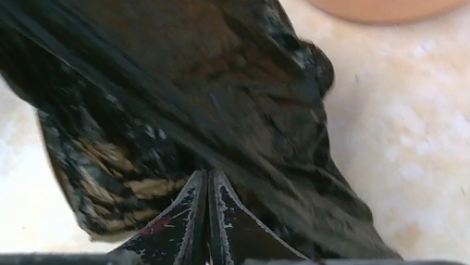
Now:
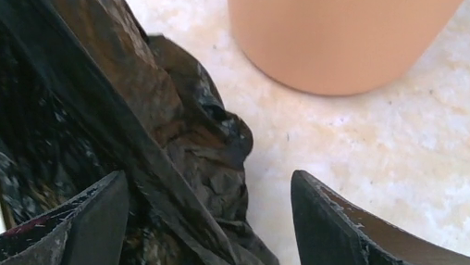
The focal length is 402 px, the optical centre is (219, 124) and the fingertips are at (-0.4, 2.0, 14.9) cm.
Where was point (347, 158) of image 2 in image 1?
[433, 94]
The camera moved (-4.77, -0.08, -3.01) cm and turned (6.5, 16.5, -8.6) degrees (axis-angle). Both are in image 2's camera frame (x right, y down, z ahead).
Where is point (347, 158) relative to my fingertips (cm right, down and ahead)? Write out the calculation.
Match in image 1: (433, 94)
Lens distortion: small
With the camera's turn undone = (433, 94) rotated by (-6.5, -16.5, 8.6) degrees = (300, 162)
Parallax in x = 300 - 347 = -47 px
Pixels from centre = 300 - 219 = 81 px
Depth = (focal length * move right - pixels from centre * move ahead) / parallax = (402 * (-4.77) - 81 * (-3.01)) / (-47) = (-1917.54 - (-243.81)) / (-47) = -1673.73 / (-47) = 35.6 cm
Right of the camera = (x - centre x) * depth / focal length = (347 - 219) * 35.6 / 402 = 11.3 cm
Down from the camera = (y - centre y) * depth / focal length = (158 - 124) * 35.6 / 402 = 3.0 cm
From the fingertips = (right, down, depth) - fingertips = (11.3, 3.0, 35.6) - (-0.4, 2.0, 14.9) = (11.7, 1.0, 20.7) cm
Would the fingertips close on that exact spot? no
